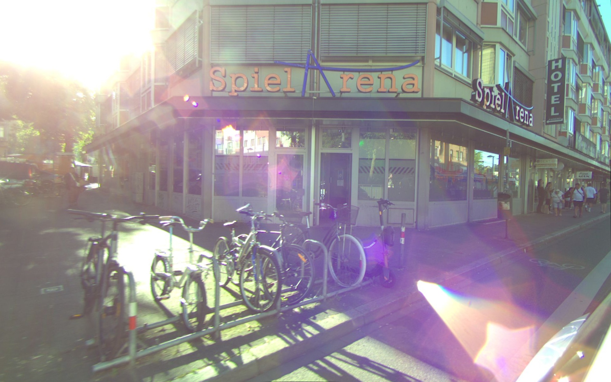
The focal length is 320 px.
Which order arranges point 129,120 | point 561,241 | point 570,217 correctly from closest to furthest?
point 561,241 < point 129,120 < point 570,217

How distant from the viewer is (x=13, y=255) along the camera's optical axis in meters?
5.31

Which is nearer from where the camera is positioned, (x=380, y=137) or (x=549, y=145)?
(x=380, y=137)

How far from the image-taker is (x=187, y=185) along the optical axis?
11278 mm

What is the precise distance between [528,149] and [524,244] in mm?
10617

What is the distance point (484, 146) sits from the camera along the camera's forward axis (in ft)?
45.9

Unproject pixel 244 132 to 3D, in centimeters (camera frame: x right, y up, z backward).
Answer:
(-203, 187, -1124)

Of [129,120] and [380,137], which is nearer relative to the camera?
[380,137]

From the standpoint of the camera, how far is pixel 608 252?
7385 millimetres

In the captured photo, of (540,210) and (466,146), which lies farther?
(540,210)

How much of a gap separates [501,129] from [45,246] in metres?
12.8

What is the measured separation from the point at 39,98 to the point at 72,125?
66.8 ft

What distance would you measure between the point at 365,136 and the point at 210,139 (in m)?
4.81

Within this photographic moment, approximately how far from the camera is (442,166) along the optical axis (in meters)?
10.1

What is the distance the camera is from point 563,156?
61.3ft

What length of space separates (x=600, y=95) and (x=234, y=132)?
3551 cm

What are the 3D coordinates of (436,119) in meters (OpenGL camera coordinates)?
(3.64, 1.76, -8.52)

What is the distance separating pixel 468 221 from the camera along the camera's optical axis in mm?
11270

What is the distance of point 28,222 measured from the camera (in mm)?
8622

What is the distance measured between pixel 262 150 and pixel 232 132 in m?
1.96

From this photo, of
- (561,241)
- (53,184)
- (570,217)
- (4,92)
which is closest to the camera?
(561,241)

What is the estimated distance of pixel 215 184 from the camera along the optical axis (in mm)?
10029

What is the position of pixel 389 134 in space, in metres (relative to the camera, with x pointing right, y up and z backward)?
(3.01, 1.75, -10.81)
